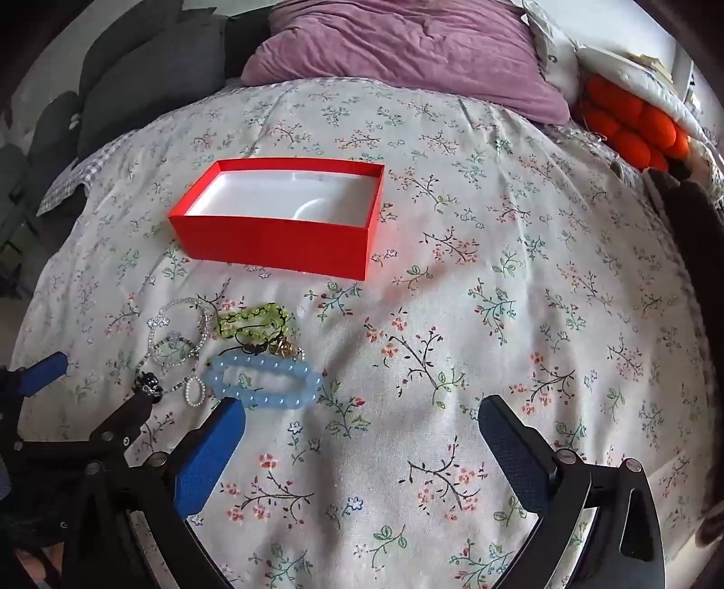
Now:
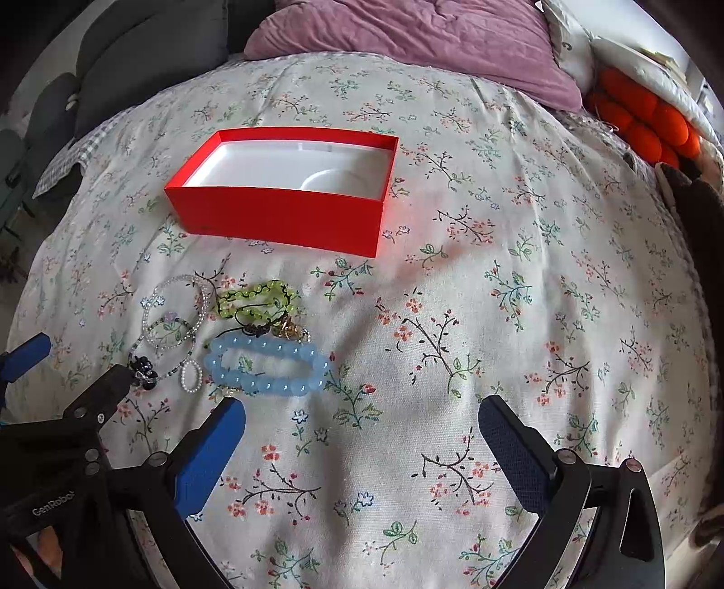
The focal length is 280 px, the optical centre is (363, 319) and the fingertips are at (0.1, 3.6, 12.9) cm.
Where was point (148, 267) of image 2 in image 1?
[153, 289]
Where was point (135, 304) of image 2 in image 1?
[141, 324]
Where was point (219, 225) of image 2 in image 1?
[219, 251]
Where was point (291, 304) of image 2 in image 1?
[286, 325]
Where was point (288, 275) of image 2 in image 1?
[284, 298]
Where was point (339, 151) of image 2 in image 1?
[329, 180]
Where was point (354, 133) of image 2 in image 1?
[343, 162]
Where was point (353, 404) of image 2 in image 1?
[344, 416]
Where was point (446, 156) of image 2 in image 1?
[433, 179]
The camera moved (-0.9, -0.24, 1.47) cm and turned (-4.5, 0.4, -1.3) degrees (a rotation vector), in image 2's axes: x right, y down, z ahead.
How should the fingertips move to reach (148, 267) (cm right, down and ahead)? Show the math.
In image 1: (153, 289)
Lens distortion: too large to triangulate
Depth ≈ 19.1 cm
Right of the camera ≈ -19.0 cm
Down from the camera ≈ -4.6 cm
Offset = (right, down, depth) − fingertips = (-19.0, -4.6, 19.1) − (0.1, 3.6, 12.9) = (-19.1, -8.2, 6.2) cm
Between the fingers? no
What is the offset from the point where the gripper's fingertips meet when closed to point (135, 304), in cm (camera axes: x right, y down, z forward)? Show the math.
In image 1: (141, 324)
Lens distortion: too large to triangulate
Depth ≈ 17.7 cm
Right of the camera ≈ -19.2 cm
Down from the camera ≈ -1.2 cm
Offset = (right, down, depth) − fingertips = (-19.2, -1.2, 17.7) − (0.1, 3.6, 12.9) = (-19.3, -4.8, 4.8) cm
Between the fingers? no
